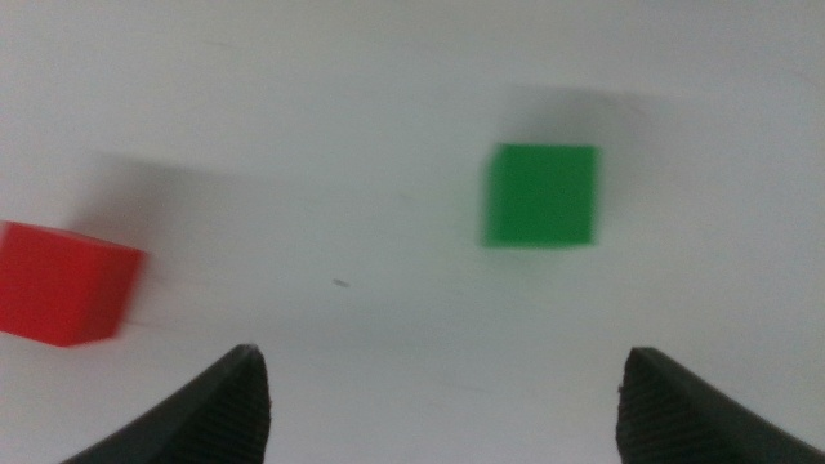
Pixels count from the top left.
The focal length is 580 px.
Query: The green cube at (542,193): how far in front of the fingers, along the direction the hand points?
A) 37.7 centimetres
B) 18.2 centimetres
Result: B
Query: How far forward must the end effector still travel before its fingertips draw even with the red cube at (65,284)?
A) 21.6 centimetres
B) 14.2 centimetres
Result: B
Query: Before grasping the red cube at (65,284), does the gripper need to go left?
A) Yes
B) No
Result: A
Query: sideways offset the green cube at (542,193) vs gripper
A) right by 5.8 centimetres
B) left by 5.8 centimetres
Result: A
